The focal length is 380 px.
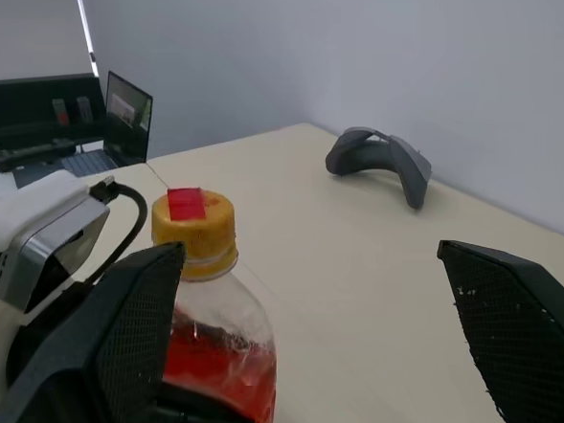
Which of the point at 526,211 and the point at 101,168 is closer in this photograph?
the point at 526,211

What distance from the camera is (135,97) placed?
0.898 metres

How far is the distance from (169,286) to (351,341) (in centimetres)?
30.9

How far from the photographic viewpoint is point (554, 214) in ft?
1.748

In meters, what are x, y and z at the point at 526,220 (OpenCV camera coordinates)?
(0.359, 0.014, 0.561)

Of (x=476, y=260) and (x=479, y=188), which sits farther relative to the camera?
(x=479, y=188)

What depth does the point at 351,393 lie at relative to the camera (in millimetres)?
314

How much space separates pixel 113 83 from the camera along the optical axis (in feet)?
3.054

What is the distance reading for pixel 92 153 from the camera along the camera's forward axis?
982 millimetres

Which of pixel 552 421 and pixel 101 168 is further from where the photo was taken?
pixel 101 168

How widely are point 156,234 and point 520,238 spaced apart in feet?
1.799

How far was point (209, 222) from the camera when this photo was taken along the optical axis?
12.5cm

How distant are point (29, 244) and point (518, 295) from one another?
14.0 centimetres

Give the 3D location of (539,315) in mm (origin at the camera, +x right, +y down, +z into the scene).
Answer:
(45, 18, 67)

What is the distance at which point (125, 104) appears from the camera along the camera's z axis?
921 millimetres

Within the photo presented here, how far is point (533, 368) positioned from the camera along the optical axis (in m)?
0.068

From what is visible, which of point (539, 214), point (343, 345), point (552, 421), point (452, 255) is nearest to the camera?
point (552, 421)

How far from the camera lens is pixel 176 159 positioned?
710mm

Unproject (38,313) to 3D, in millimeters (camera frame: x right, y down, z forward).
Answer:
(-98, 41, 149)

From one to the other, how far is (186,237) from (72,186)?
0.058m

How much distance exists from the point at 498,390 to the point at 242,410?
104mm

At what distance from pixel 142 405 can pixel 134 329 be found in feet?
0.047

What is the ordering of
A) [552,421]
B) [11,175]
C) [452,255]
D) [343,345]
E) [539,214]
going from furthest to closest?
[11,175] > [539,214] > [343,345] > [452,255] > [552,421]
